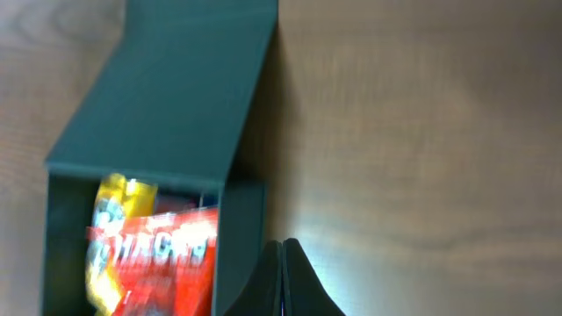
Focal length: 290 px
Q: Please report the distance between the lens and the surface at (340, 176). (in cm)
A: 25.4 centimetres
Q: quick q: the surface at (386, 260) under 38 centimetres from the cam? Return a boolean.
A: True
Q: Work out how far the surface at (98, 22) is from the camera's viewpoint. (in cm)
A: 36.4 centimetres
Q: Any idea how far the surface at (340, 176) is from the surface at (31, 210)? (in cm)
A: 43.6 centimetres
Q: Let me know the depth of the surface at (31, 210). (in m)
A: 0.401 metres
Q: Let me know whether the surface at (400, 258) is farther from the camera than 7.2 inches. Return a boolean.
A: True
